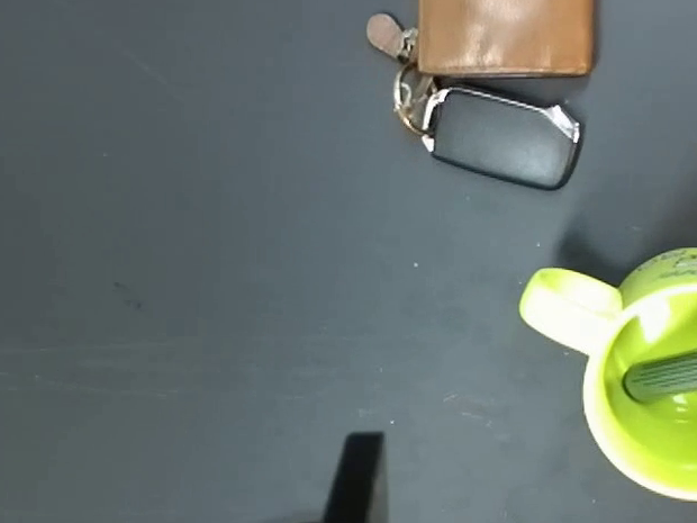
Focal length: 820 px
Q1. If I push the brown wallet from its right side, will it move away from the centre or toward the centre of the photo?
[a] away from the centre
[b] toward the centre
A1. b

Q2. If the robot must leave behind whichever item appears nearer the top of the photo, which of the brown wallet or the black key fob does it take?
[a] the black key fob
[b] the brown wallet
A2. a

